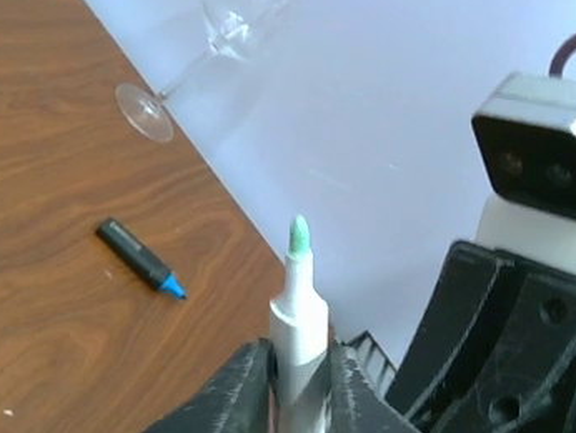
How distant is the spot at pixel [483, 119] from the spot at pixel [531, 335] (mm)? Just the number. 70
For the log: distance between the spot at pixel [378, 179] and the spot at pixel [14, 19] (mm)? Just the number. 432
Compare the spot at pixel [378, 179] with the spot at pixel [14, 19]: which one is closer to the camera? spot at pixel [14, 19]
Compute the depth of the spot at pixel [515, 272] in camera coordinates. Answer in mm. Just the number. 207
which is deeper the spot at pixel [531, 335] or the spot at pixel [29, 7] spot at pixel [29, 7]
